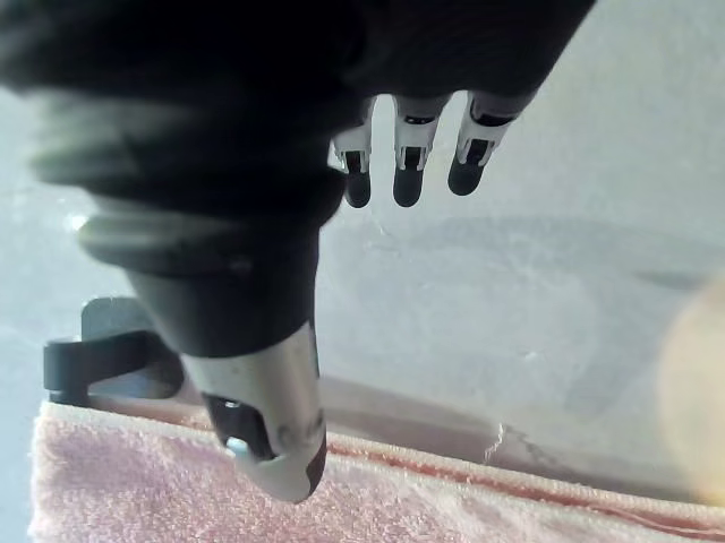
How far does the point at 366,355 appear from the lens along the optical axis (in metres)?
0.224

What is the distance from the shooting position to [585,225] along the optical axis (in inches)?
8.87

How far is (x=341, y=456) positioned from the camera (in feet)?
0.637

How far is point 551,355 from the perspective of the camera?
22.1cm

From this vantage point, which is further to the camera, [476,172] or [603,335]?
[603,335]

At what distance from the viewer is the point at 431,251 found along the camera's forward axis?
227 mm

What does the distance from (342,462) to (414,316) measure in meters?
0.097

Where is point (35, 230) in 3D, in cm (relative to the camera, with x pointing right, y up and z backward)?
(-22.4, 3.7, -24.0)

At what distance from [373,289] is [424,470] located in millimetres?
109

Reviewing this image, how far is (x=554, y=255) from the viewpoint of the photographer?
22.5 centimetres

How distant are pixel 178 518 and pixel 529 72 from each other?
281 millimetres

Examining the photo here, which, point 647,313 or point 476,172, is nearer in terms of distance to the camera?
point 476,172

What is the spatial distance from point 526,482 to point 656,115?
9.86 inches

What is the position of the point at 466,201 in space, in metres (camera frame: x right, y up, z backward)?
(0.075, 0.054, -0.229)

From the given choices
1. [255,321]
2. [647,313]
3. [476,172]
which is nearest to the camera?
[255,321]

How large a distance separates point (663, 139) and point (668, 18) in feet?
0.298

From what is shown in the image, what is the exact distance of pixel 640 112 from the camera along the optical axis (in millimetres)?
229

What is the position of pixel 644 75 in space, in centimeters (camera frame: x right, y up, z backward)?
(19.8, 14.1, -23.0)

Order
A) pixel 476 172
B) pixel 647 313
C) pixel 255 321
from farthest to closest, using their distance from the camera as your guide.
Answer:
1. pixel 647 313
2. pixel 476 172
3. pixel 255 321

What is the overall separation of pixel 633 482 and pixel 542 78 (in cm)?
26.1

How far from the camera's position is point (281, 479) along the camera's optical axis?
8.2cm

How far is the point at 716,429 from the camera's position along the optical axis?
0.215 meters
